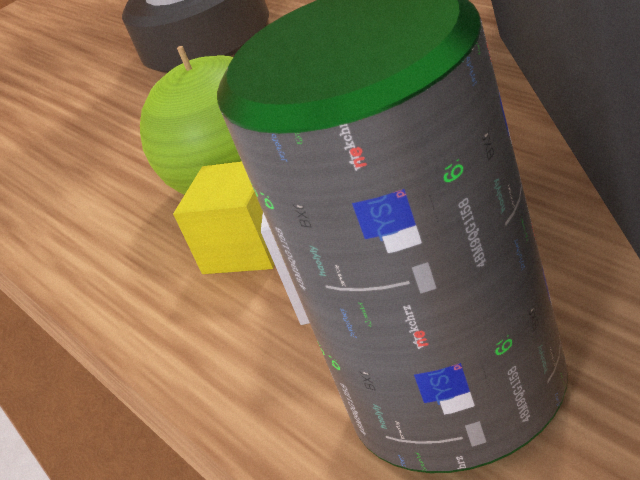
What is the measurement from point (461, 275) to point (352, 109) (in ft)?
0.174

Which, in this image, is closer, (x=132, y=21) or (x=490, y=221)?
(x=490, y=221)

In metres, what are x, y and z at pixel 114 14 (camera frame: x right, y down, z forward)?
(-0.135, -0.149, 0.699)

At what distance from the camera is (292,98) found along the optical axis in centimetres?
23.5

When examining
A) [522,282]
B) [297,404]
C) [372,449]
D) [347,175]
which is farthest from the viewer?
[297,404]

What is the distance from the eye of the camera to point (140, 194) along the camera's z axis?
487 millimetres

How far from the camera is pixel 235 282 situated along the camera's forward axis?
1.331 ft

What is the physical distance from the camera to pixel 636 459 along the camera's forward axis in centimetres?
28.1

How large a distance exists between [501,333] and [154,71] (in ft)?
1.237

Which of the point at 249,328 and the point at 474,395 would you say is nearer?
the point at 474,395

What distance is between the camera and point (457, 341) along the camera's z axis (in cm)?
26.5

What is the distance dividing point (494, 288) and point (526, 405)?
41 millimetres

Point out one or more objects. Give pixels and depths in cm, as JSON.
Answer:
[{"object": "can", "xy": [402, 224], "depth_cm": 24.4}]

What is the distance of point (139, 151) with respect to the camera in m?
0.523

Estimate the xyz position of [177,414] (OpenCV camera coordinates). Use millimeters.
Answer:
(-48, 58, 354)

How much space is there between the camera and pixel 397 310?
259 mm

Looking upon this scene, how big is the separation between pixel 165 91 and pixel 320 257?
19.6 centimetres

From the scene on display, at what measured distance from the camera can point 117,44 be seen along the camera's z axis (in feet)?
2.140
